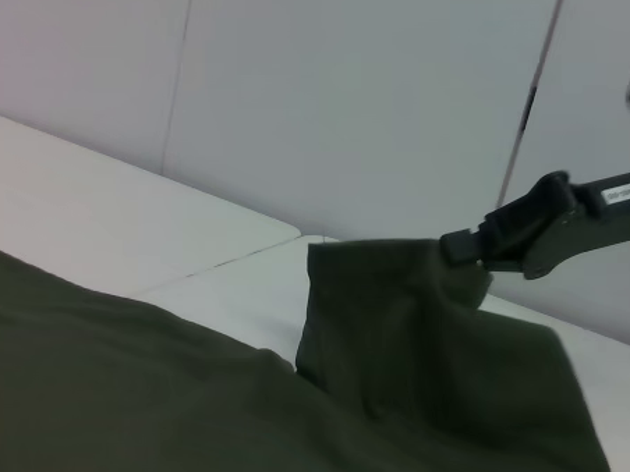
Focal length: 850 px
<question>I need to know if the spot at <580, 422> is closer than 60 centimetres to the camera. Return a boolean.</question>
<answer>true</answer>
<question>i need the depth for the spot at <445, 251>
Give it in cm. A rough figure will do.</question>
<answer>about 51 centimetres</answer>
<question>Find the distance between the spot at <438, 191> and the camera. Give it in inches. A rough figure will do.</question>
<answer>about 33 inches</answer>
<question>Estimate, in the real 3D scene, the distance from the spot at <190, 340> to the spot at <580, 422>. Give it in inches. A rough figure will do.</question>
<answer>about 10 inches</answer>
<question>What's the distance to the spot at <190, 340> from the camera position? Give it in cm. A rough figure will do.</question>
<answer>about 56 centimetres</answer>
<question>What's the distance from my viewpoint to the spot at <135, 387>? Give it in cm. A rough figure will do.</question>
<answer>about 50 centimetres</answer>
